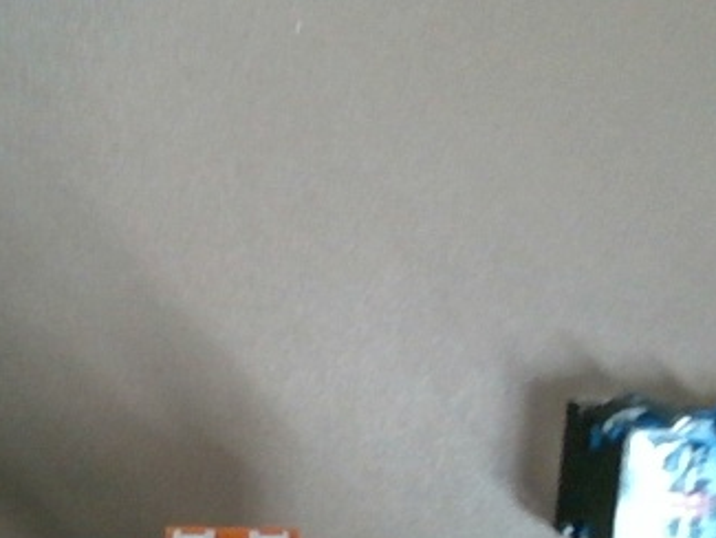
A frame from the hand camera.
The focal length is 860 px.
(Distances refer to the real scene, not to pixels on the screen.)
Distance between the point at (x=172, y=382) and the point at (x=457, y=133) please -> approx. 8.0 centimeters
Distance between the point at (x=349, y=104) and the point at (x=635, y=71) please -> approx. 6.4 centimeters
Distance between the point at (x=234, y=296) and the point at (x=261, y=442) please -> approx. 3.2 centimeters
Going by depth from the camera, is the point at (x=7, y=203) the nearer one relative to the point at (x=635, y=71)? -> yes
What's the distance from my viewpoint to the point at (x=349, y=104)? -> approx. 18.2 centimeters
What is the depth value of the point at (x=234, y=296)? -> approx. 17.9 centimeters
